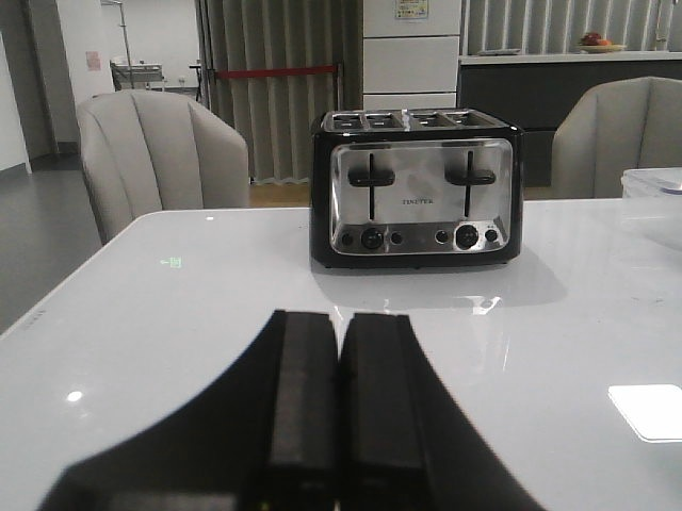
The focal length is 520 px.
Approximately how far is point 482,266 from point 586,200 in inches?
14.95

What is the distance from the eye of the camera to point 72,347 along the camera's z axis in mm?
503

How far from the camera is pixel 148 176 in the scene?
59.36 inches

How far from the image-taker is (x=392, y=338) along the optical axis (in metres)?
0.104

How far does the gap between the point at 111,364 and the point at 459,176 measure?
1.354 feet

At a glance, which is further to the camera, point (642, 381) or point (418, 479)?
point (642, 381)

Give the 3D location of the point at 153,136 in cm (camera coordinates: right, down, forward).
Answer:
(-54.4, -27.5, 151.9)

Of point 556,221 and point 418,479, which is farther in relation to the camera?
point 556,221

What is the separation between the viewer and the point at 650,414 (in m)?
0.393

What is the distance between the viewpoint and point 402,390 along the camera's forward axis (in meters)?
0.086

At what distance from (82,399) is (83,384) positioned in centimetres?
2.2

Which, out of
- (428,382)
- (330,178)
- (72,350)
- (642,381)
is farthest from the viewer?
(330,178)

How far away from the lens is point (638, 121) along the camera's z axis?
5.509ft

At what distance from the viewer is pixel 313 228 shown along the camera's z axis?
644mm

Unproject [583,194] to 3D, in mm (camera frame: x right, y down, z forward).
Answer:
(788, -123, 1716)

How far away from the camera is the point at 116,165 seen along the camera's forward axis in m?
1.427

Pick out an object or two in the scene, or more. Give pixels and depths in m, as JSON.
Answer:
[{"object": "toaster", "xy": [416, 185], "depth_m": 0.618}]
